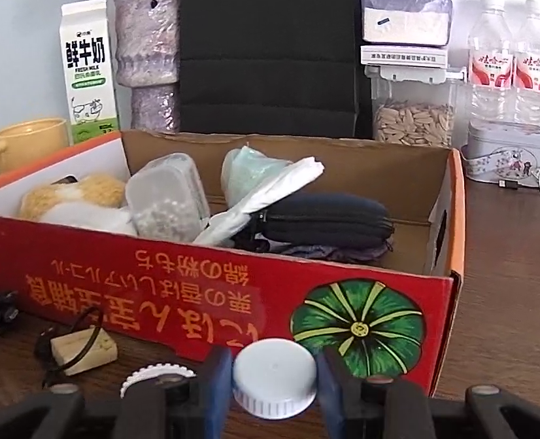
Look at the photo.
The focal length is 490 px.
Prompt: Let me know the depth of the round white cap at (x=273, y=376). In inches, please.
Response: The depth is 5.3 in.

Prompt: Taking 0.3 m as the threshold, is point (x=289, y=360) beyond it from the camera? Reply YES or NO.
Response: NO

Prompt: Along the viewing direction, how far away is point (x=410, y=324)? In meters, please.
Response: 0.192 m or so.

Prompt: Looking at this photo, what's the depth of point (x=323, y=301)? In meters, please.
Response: It's about 0.201 m away.

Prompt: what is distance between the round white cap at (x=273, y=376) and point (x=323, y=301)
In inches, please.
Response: It's about 2.8 in.

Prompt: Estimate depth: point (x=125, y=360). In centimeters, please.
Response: The camera is 24.5 cm from point (x=125, y=360).

